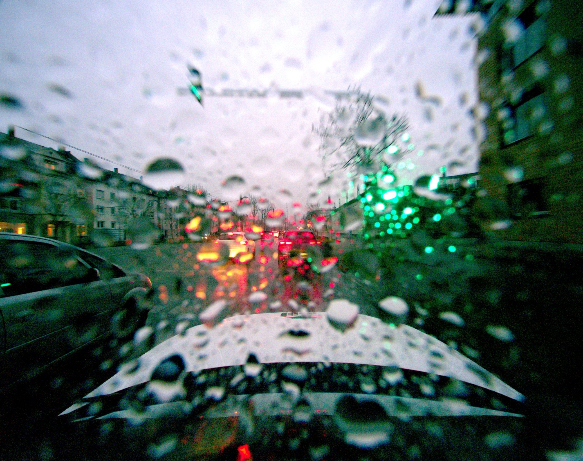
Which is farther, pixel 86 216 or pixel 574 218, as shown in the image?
pixel 86 216

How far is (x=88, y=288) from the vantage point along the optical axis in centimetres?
252

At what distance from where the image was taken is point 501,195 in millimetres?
10297

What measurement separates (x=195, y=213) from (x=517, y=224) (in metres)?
43.1

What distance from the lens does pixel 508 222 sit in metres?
9.98

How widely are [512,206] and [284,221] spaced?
34.6 feet

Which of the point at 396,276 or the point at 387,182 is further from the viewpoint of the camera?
the point at 396,276

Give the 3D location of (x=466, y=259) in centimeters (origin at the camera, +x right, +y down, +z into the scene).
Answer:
(649, 113, 828)

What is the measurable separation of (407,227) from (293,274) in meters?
25.9

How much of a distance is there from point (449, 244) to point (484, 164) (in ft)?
16.5

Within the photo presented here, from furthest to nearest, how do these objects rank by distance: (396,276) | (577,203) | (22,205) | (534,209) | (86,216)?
(86,216)
(22,205)
(534,209)
(577,203)
(396,276)

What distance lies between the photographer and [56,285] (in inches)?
82.2

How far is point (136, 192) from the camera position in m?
54.1

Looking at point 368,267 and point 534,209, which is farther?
point 534,209

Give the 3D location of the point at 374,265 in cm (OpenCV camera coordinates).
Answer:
(300, 137, 829)

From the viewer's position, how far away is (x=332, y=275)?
8118 mm

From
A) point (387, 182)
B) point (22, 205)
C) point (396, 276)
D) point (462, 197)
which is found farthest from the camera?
point (22, 205)

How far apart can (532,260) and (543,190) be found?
3241mm

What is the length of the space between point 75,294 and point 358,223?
35444 mm

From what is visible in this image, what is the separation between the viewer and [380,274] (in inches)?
277

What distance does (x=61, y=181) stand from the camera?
3639 centimetres

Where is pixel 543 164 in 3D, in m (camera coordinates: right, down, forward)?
(9.62, -2.49, 8.48)

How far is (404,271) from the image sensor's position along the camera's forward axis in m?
7.09
